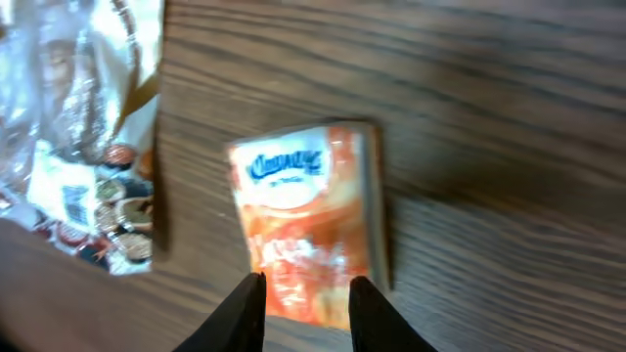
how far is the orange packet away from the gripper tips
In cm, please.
3.6 cm
